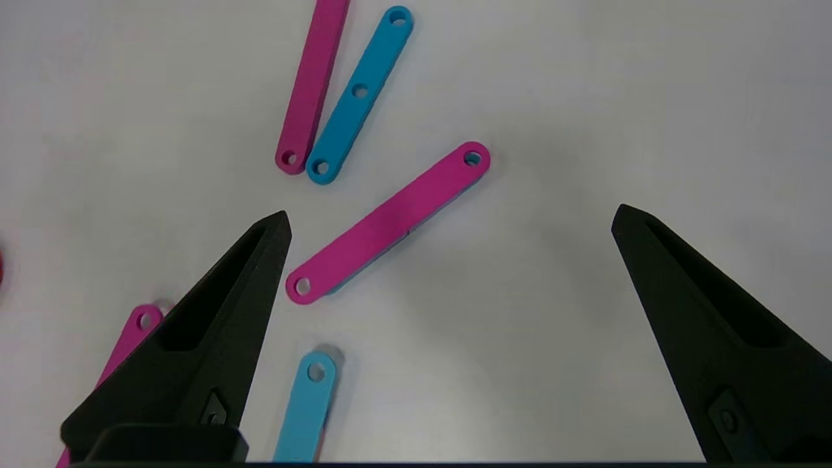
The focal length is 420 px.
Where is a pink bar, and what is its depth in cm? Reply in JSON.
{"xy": [299, 132], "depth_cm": 24.4}
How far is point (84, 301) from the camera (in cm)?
25.0
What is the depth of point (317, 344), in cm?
22.8
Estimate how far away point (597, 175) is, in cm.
22.7
